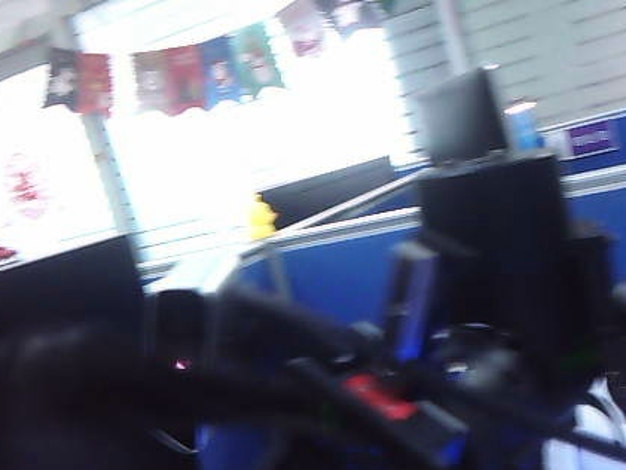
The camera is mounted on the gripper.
### Report the depth value at pixel 375,152.
(A) 8.1 feet (B) 14.9 feet (C) 27.3 feet
A

### In the actual world, pixel 289,171 is how far from pixel 375,152?
(A) 1.2 feet (B) 2.7 feet
A

### which of pixel 252,17 and pixel 451,24 does the camera see from farther away
(A) pixel 252,17 (B) pixel 451,24
A

### Tell me how far into the scene pixel 289,171 sits, measured from the camera.
(A) 22.3 feet (B) 13.9 feet (C) 8.7 feet (D) 5.4 feet
C

### Of pixel 296,427 and pixel 164,12, which sits deeper in the scene?
(A) pixel 164,12 (B) pixel 296,427
A

### What's the depth to pixel 619,98?
(A) 1.5 feet (B) 3.1 feet (C) 14.4 feet (D) 6.7 feet
D

### Distance, pixel 296,427 to pixel 451,24?
(A) 7.3 feet (B) 1.7 feet (C) 3.5 feet
A

### What is the true 3D distance from pixel 164,12 to pixel 619,98?
(A) 5.7 feet (B) 12.2 feet
A

